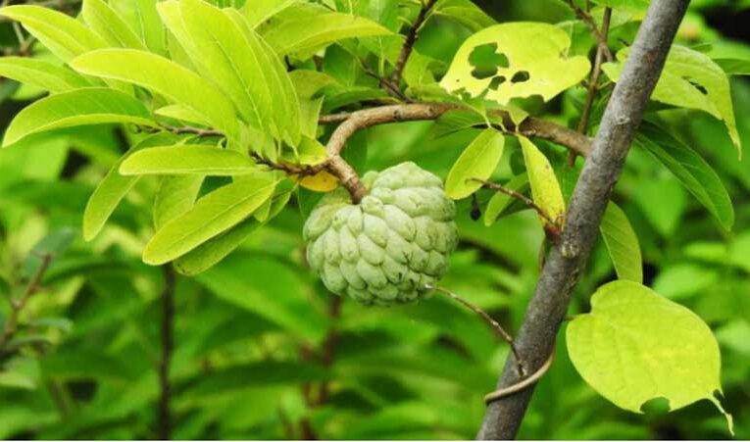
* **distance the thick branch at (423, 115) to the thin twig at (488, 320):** 12.4 cm
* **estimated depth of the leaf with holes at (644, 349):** 93.7 cm
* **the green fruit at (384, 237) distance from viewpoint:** 96.7 cm
